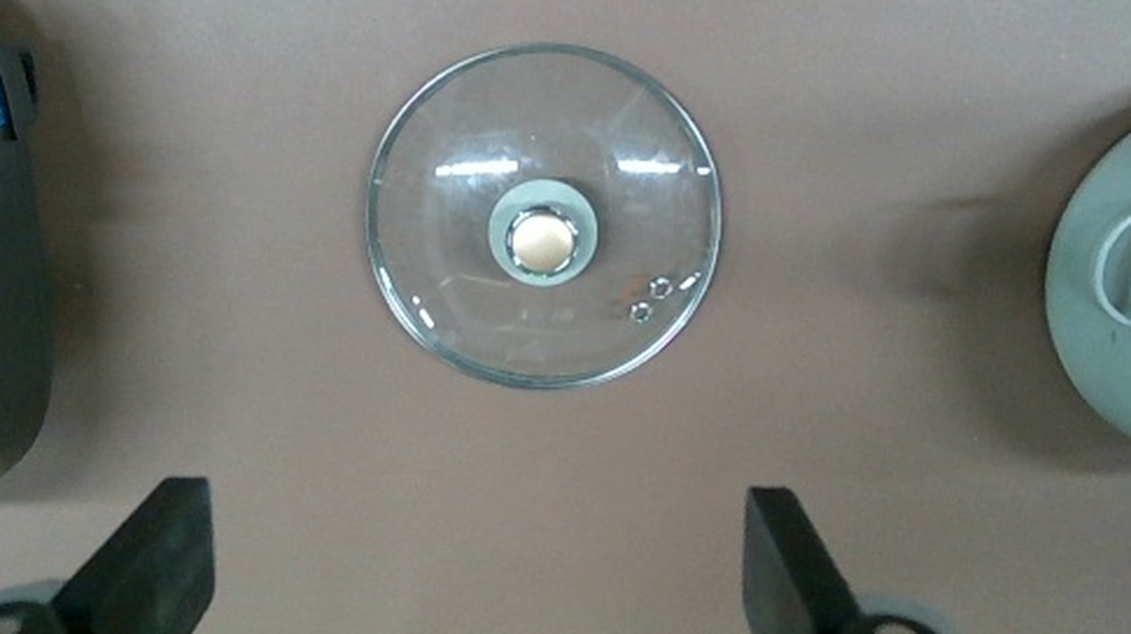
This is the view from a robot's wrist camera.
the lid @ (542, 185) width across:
23.8 centimeters
